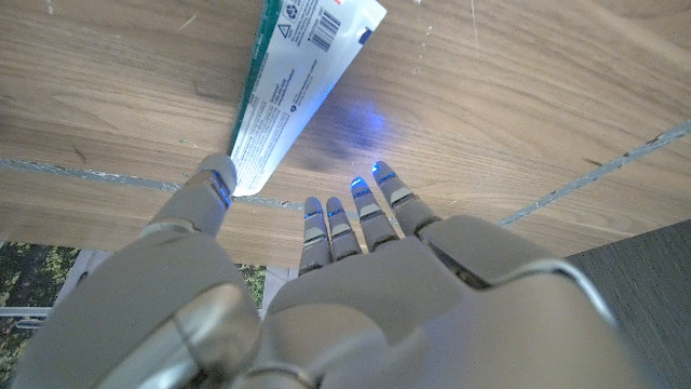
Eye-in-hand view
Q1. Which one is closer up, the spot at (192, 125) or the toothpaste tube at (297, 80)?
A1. The toothpaste tube at (297, 80)

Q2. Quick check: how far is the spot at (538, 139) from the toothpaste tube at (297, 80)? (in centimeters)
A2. ~20.3 centimeters

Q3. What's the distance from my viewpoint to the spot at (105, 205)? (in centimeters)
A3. ~31.1 centimeters

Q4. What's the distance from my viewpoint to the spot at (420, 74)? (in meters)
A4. ~0.159 meters

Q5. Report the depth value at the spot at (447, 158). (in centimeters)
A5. ~22.4 centimeters

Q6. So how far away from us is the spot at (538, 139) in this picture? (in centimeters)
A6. ~20.4 centimeters

